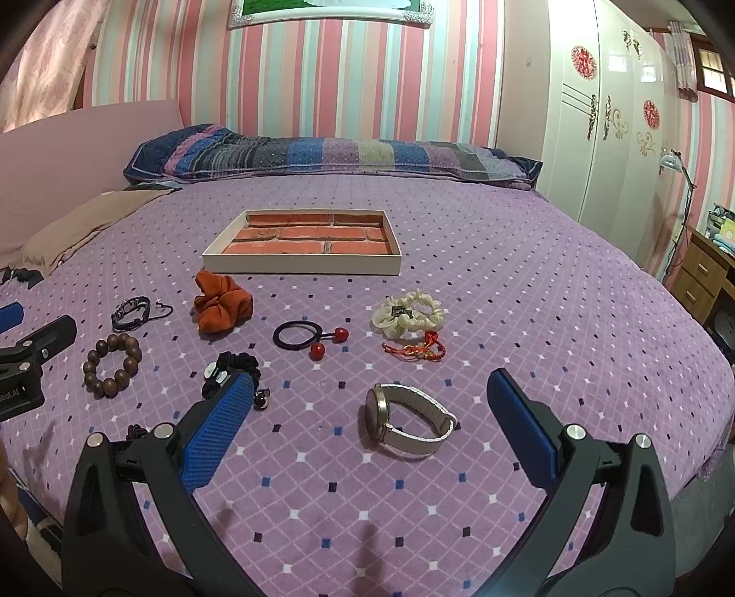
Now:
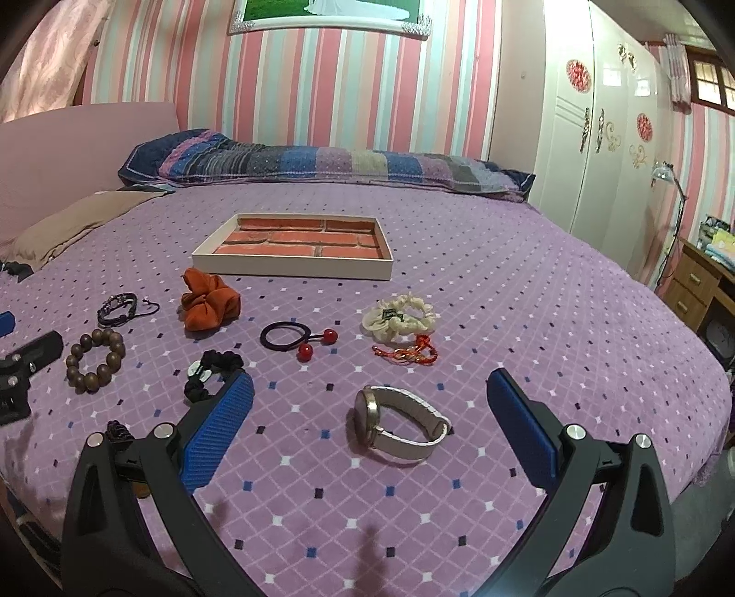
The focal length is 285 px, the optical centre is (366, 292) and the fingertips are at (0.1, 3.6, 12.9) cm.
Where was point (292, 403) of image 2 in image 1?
[306, 402]
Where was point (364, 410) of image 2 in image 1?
[375, 407]
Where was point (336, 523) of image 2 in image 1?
[349, 515]
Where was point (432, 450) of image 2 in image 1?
[439, 445]
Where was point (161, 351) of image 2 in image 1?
[176, 353]
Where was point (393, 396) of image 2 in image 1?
[402, 393]
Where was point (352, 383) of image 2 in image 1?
[363, 380]
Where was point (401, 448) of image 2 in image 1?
[410, 444]
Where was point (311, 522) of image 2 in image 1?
[326, 514]
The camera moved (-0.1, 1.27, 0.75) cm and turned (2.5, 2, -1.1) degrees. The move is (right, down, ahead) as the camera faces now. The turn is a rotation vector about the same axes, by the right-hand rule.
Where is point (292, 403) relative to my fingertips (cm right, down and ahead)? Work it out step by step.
In image 1: (306, 402)
Lens distortion: too large to triangulate
Depth ≈ 22.9 cm
Right of the camera ≈ -6.5 cm
Down from the camera ≈ 9.8 cm
Offset = (right, down, depth) - fingertips = (-6.5, 9.8, 22.9) - (0.1, 3.6, 12.9) = (-6.6, 6.2, 10.0) cm
If I closed now, would that point be between the fingertips? no
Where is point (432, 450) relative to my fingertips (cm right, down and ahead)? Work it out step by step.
In image 1: (439, 445)
Lens distortion: too large to triangulate
Depth ≈ 18.9 cm
Right of the camera ≈ 5.0 cm
Down from the camera ≈ 12.1 cm
Offset = (right, down, depth) - fingertips = (5.0, 12.1, 18.9) - (0.1, 3.6, 12.9) = (4.9, 8.5, 6.0) cm
If I closed now, would that point be between the fingertips? no
